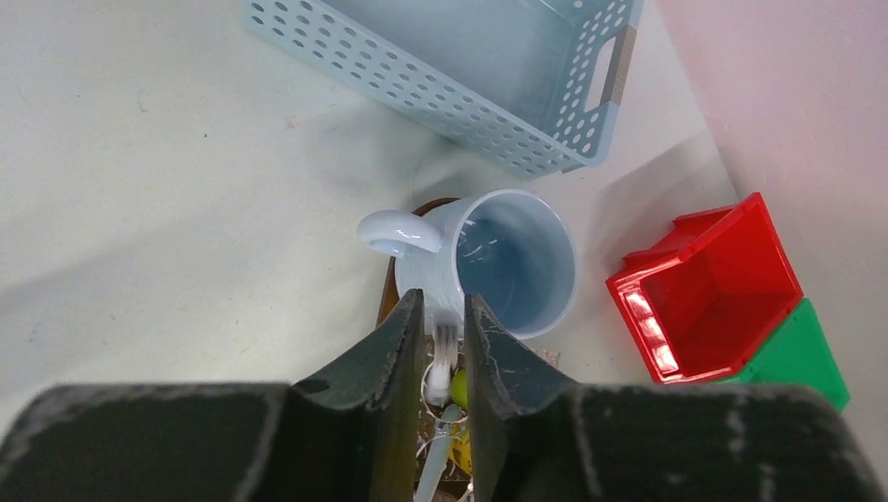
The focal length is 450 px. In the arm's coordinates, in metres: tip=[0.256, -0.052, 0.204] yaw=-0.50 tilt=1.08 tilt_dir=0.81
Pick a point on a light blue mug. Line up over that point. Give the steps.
Light blue mug: pixel (517, 263)
Going straight down, the gripper lands at: (325, 316)
Offset right in the image ≈ 0.125 m
Offset up in the image ≈ 0.038 m
Image right, in the arm's axes = (cos(yaw), sin(yaw)) = (cos(-0.50), sin(-0.50)) = (0.878, -0.479)
Image up, in the arm's axes = (-sin(yaw), cos(yaw)) = (0.479, 0.878)
Move = offset right × image right + offset up × image up = 0.125 × (0.878, -0.479) + 0.038 × (0.479, 0.878) = (0.128, -0.027) m
Target = tip + move = (0.256, -0.052) + (0.128, -0.027) = (0.384, -0.079) m
Length of the move = √(0.128² + (-0.027)²) = 0.131 m
Already lined up (within 0.02 m)? 0.131 ≥ 0.02, so no
